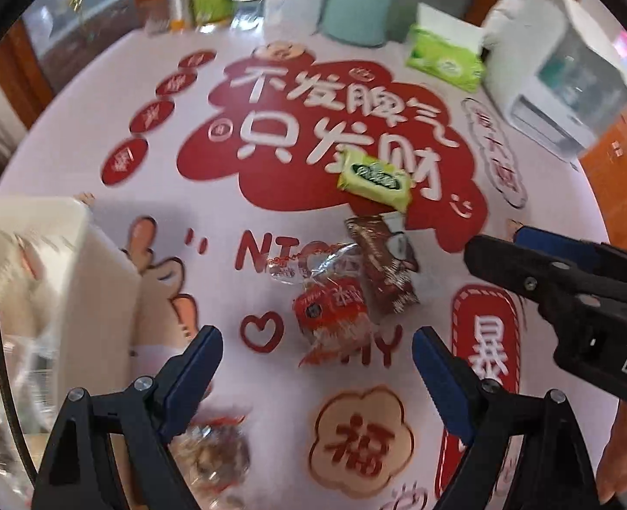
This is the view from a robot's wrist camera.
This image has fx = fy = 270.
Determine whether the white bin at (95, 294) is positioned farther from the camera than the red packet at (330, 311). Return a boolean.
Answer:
False
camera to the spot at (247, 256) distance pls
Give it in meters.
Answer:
Roughly 0.185 metres from the viewpoint.
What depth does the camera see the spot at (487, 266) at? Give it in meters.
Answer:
Somewhere near 0.091 metres.
